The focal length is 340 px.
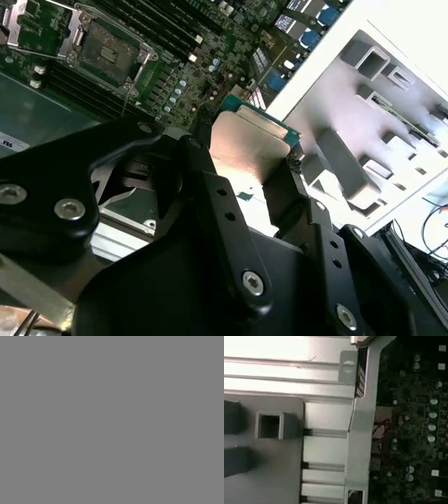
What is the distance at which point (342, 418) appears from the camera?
1.327 feet

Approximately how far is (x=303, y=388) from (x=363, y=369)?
177mm

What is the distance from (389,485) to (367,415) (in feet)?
0.517

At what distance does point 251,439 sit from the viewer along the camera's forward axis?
41.4cm

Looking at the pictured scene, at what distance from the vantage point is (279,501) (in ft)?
1.335

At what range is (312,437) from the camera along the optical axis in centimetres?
40.9

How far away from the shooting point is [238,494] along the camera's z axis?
0.414 m

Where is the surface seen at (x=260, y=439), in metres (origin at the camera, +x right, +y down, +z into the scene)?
(-0.088, 0.023, 0.412)

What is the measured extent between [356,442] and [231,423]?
21.6cm

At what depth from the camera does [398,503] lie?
1.210 ft

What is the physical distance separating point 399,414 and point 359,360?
14.1cm

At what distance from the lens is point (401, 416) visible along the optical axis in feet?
1.214

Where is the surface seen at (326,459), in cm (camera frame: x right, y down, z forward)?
(-1.1, 4.7, 40.6)

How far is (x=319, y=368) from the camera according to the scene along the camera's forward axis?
411mm

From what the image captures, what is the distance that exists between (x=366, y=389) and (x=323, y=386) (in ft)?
0.557

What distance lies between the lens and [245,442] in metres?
0.415

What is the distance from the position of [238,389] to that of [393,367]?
190mm

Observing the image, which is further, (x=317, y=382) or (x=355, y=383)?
(x=317, y=382)

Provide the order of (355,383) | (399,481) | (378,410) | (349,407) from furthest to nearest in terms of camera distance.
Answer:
(349,407)
(399,481)
(378,410)
(355,383)

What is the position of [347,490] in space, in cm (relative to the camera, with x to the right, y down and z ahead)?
(0.8, 4.8, 22.9)

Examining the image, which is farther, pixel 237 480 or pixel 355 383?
pixel 237 480

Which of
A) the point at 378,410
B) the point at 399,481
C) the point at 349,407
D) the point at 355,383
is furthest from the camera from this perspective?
the point at 349,407

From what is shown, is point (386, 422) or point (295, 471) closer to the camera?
point (386, 422)
